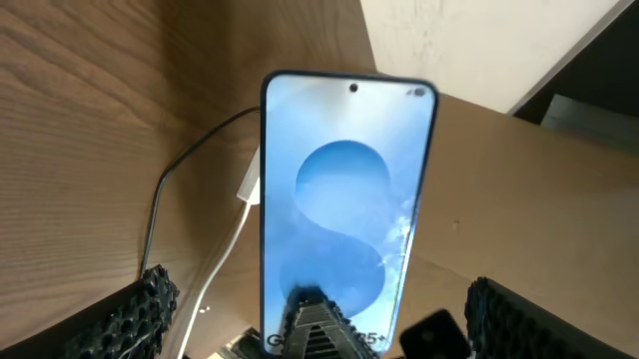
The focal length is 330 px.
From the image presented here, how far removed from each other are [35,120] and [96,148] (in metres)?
0.05

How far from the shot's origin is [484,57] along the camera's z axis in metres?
0.61

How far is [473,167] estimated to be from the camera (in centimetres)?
79.4

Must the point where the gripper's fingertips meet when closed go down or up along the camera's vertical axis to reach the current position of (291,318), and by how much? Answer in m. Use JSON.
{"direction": "down", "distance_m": 0.041}

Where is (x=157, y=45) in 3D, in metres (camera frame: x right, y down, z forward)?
(-0.141, -0.115, 0.274)

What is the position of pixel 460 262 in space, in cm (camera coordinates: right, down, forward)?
(33.3, 19.9, 77.7)

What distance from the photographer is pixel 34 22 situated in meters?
0.20

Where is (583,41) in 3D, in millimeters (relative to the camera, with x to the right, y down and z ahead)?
(384, -204, 471)

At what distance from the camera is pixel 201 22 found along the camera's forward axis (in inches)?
12.00

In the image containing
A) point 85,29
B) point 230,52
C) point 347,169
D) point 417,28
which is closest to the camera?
point 347,169

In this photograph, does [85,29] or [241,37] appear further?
[241,37]

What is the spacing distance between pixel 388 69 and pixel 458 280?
0.57 m

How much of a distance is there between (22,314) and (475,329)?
13.86 inches

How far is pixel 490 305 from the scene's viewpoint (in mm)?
88

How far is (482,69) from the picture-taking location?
650mm

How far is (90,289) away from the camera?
0.33 metres

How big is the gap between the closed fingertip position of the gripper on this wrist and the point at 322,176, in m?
0.06

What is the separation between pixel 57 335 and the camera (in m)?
0.06

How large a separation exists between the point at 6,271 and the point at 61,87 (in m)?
0.15

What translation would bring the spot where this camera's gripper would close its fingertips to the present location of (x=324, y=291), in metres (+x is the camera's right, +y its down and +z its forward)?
(0.002, 0.025, 0.074)

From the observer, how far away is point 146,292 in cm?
8.7

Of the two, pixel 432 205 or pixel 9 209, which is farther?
pixel 432 205

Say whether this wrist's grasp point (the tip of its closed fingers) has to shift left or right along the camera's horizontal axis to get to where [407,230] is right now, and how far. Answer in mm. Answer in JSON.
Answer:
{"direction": "right", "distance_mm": 43}

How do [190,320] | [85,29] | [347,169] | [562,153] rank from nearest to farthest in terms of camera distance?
[347,169], [85,29], [190,320], [562,153]

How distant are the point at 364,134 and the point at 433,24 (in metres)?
0.55

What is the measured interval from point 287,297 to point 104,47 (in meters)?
0.22

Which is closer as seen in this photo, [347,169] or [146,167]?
[347,169]
